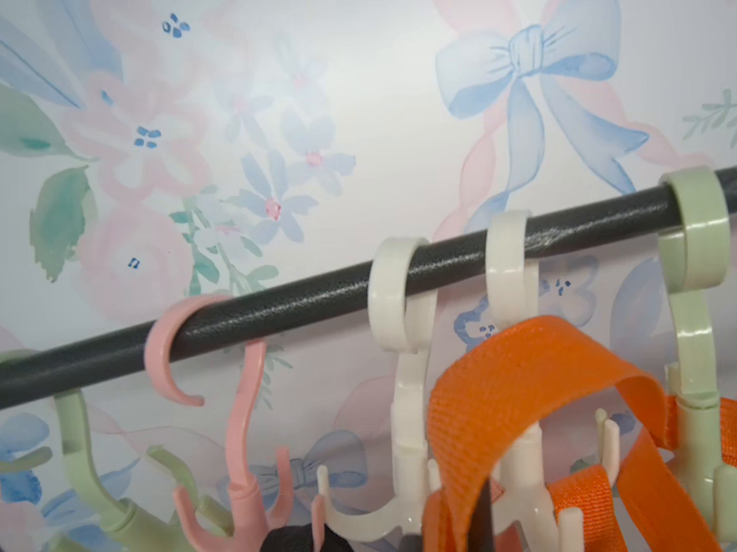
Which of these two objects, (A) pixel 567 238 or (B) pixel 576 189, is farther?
(B) pixel 576 189

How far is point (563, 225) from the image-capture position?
0.148 m

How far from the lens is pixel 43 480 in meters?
0.414

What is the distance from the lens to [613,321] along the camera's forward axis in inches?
14.09

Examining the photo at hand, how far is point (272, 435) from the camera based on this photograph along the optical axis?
400mm

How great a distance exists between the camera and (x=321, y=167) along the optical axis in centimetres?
34.5

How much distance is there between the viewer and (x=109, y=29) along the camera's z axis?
330 millimetres

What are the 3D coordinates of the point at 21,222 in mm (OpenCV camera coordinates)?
(-251, -35, 362)

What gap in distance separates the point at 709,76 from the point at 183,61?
0.391m

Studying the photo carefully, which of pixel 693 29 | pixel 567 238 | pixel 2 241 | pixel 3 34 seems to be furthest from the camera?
pixel 2 241

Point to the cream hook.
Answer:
(519, 501)

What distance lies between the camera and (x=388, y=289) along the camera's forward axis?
0.504ft

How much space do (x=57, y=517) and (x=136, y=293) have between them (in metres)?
0.223

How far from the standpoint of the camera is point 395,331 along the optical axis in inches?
6.24

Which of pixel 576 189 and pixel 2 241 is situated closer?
pixel 576 189

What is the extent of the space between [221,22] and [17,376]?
0.825ft

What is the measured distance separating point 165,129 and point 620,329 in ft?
1.311

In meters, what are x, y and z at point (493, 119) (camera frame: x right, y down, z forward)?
(0.099, -0.112, 0.330)
